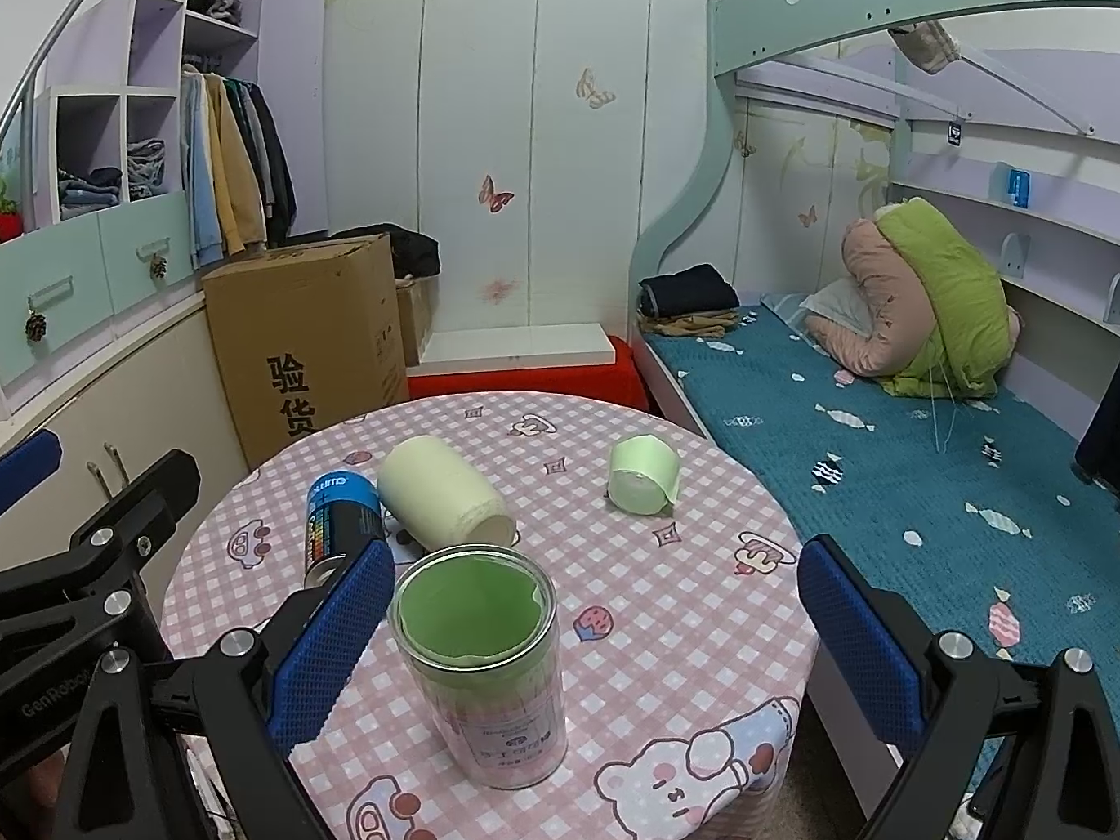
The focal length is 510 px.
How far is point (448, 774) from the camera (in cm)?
21.6
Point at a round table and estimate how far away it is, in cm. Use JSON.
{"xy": [698, 650], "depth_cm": 30.3}
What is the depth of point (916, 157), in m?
1.611
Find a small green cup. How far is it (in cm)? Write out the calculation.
Position in the image: (644, 475)
Edge pixels: (640, 514), (647, 435)
Apparent span = √((647 − 640)² + (514 − 435)²) = 79 px
Physical span ≈ 7.0 cm
Distance = focal length × physical span / apparent span = 510 × 7.0 / 79 = 45.2 cm
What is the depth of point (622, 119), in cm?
157.2
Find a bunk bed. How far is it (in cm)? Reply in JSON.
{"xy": [921, 432], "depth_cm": 109.2}
